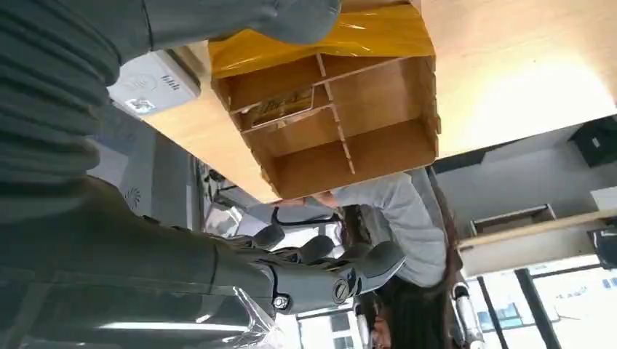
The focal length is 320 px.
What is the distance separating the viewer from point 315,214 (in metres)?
1.31

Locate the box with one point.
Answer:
(342, 127)

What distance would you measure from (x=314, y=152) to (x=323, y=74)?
0.14 m

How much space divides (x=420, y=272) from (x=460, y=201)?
98.92 inches

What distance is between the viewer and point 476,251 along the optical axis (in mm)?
2608

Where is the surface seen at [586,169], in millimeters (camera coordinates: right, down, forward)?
(2382, -60, 2671)

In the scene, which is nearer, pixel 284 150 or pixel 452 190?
pixel 284 150

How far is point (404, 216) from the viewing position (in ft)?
2.35

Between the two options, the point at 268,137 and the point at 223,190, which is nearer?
the point at 268,137

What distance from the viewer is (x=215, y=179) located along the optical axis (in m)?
1.02

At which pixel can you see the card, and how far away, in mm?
(280, 107), 278 mm

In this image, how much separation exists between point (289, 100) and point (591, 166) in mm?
3377

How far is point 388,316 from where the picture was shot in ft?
2.71

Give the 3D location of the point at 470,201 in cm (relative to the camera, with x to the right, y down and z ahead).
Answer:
(151.7, 22.9, 294.5)

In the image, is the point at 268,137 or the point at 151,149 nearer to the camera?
the point at 268,137

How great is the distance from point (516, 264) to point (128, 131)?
287.5 cm

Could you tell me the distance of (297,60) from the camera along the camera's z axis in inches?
12.06

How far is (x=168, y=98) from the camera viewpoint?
349 mm

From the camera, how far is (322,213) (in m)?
1.32

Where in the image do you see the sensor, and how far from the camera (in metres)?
[152, 83], 0.325 metres
